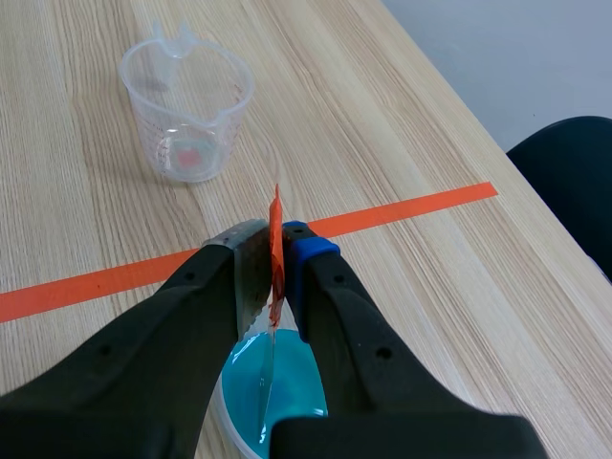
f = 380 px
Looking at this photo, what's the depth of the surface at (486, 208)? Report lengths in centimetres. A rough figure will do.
42
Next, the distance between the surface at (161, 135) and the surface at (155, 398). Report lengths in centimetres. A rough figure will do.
24
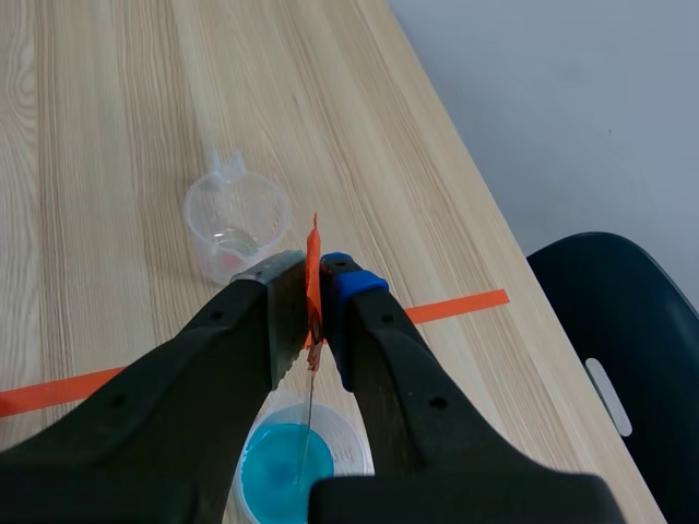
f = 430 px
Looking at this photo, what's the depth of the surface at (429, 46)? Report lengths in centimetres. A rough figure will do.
88
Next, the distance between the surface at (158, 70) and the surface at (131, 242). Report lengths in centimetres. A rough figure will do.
26
